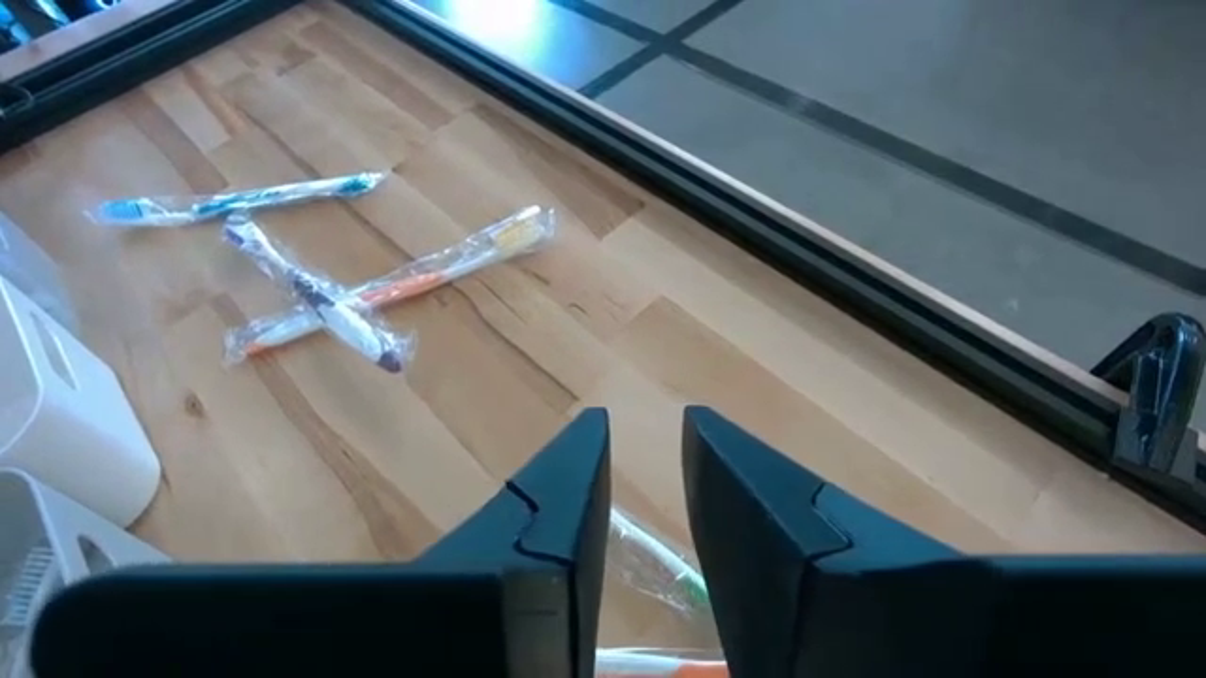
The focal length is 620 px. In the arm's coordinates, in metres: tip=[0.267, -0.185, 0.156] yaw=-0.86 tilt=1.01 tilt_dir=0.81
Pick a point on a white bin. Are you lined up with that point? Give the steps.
White bin: at (72, 439)
Spot straight below the gripper: (696, 626)
Offset right in the picture ~ -0.250 m
Offset up in the picture ~ 0.066 m
Picture right, in the arm's axes = (cos(yaw), sin(yaw)) = (cos(-0.86), sin(-0.86)) = (0.652, -0.758)
Picture up, in the arm's axes = (-sin(yaw), cos(yaw)) = (0.758, 0.652)
Move = offset right * picture right + offset up * picture up = -0.250 * (0.652, -0.758) + 0.066 * (0.758, 0.652) = (-0.113, 0.233) m
Goal = tip + move = (0.267, -0.185) + (-0.113, 0.233) = (0.154, 0.048) m
Length of the move = sqrt((-0.113)**2 + 0.233**2) = 0.259 m
Lined up (within 0.02 m)? 0.259 >= 0.02, so no
